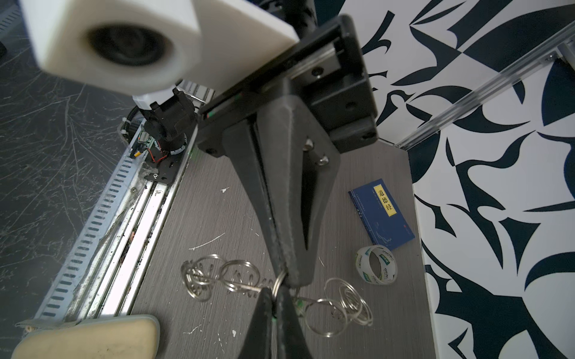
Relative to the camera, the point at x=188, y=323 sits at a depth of 0.380 m.
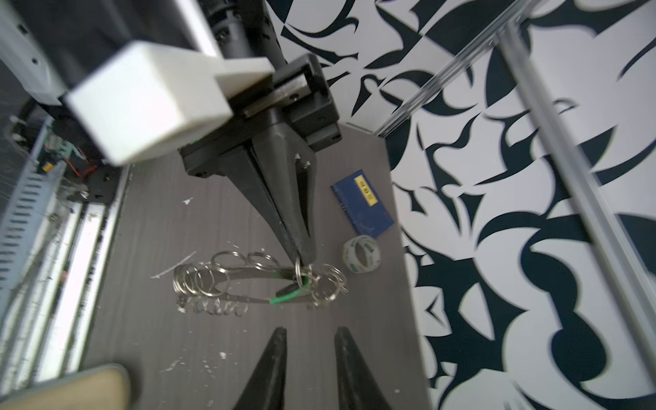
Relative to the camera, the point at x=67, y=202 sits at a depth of 0.377 m.
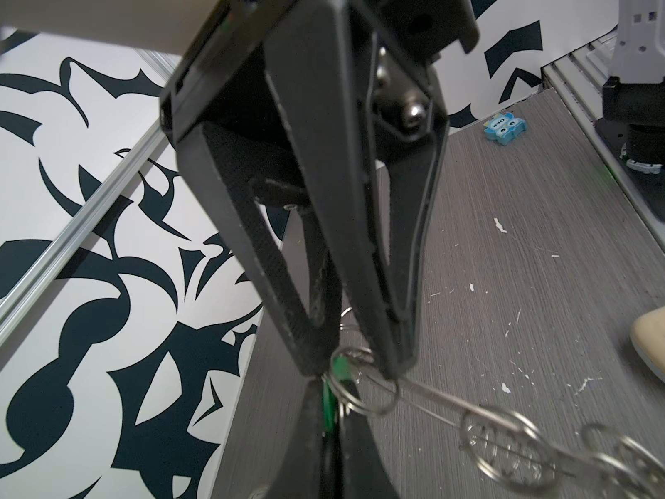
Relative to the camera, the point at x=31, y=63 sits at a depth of 0.470 m.
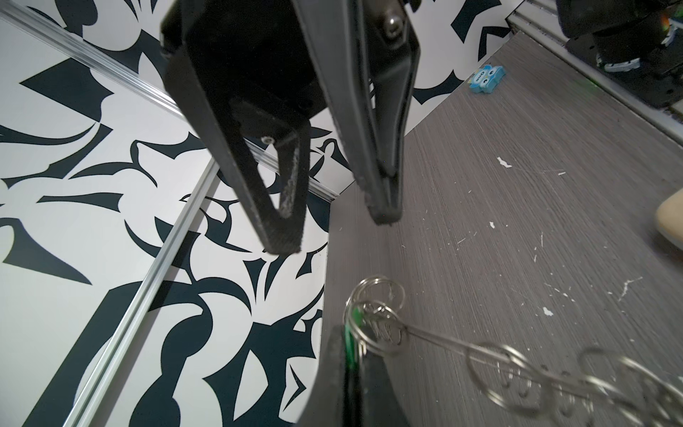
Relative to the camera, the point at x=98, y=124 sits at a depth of 0.571 m.
